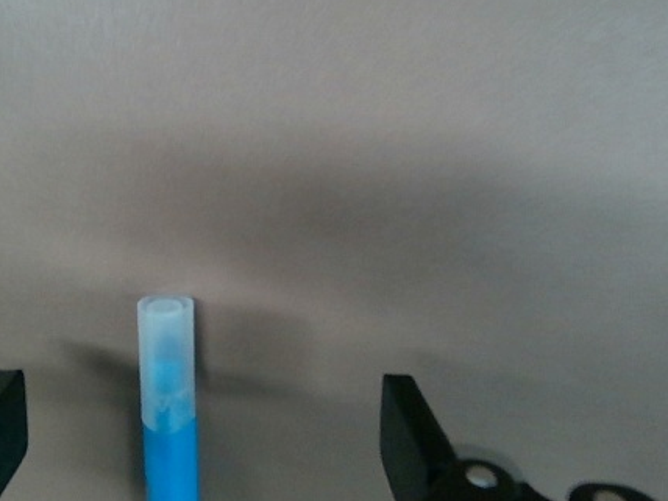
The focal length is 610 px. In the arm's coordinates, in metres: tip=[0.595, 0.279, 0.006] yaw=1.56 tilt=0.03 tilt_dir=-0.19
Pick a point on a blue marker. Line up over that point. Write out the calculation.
Blue marker: at (169, 419)
Spot straight below the gripper: (213, 369)
Offset right in the image ≈ -0.012 m
Offset up in the image ≈ -0.009 m
Image right, in the arm's axes = (cos(yaw), sin(yaw)) = (cos(1.56), sin(1.56)) = (0.011, 1.000)
Image up, in the arm's axes = (-sin(yaw), cos(yaw)) = (-1.000, 0.011)
Move = offset right · image right + offset up · image up = -0.012 · (0.011, 1.000) + (-0.009) · (-1.000, 0.011) = (0.009, -0.012) m
New position = tip + move = (0.595, 0.279) + (0.009, -0.012) = (0.604, 0.267) m
Distance to move = √(0.009² + (-0.012)²) = 0.015 m
Lined up before moving (within 0.02 m)? 0.015 < 0.02, so yes
